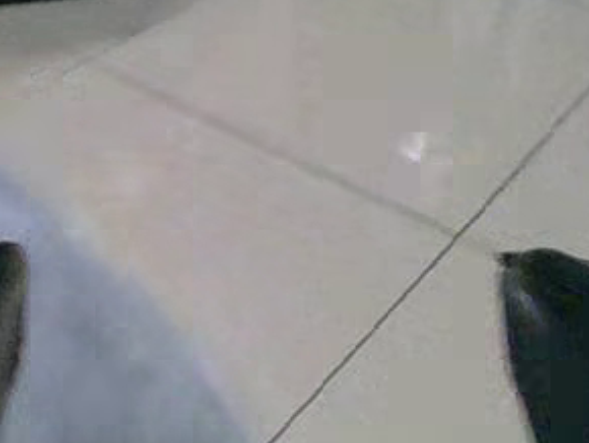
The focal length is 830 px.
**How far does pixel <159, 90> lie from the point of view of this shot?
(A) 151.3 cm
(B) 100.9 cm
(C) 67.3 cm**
(B)

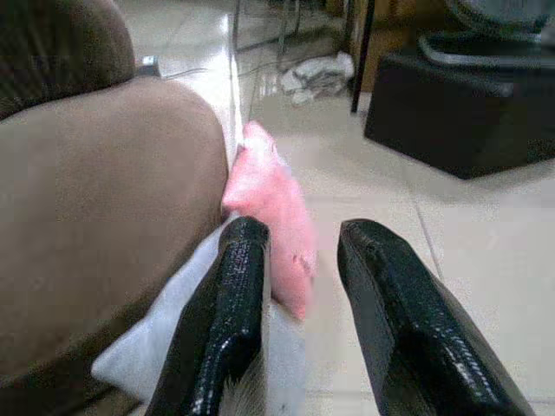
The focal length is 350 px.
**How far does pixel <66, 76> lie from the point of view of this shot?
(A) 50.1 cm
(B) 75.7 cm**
(B)

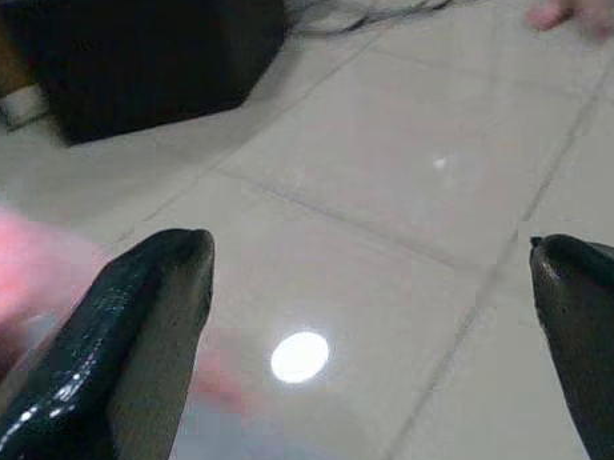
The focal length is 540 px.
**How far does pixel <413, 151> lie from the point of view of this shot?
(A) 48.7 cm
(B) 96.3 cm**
(B)

